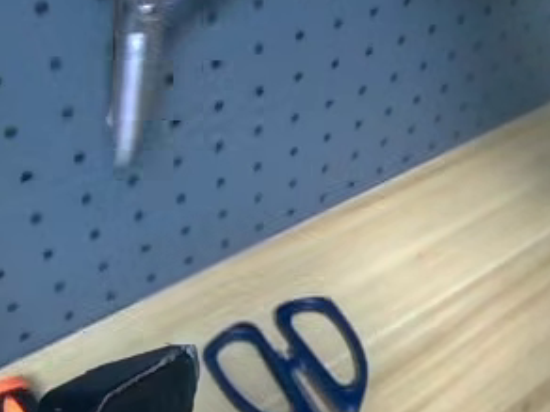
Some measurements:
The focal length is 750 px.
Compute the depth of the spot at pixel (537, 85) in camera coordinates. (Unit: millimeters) 552
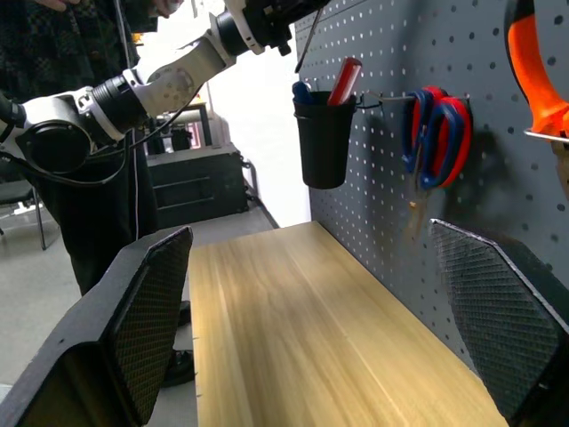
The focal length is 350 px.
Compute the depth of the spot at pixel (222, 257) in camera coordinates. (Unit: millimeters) 688
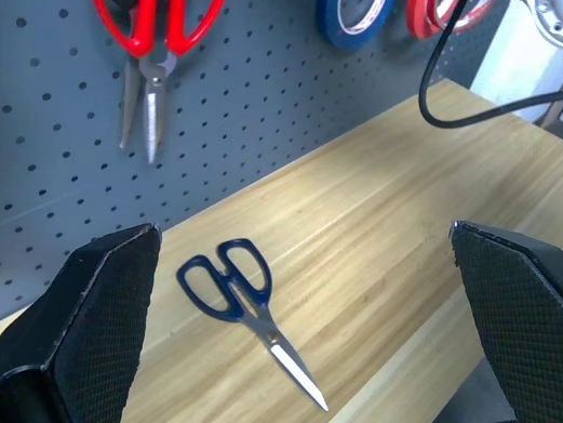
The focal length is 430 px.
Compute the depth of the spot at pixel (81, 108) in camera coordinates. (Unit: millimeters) 287
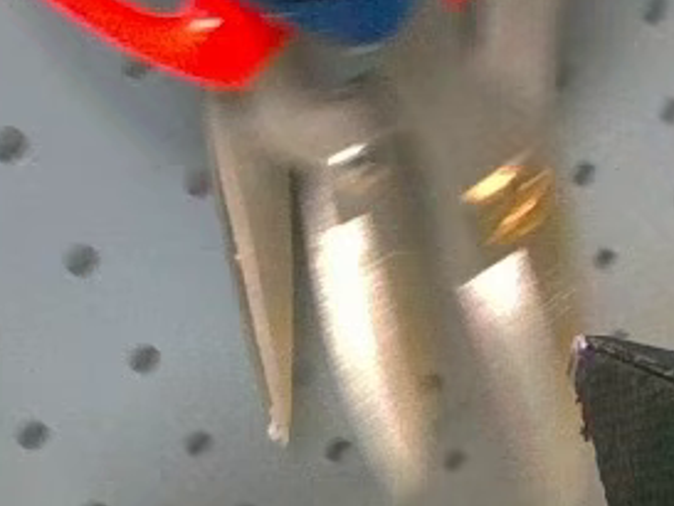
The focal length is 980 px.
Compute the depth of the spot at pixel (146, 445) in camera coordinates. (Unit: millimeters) 180
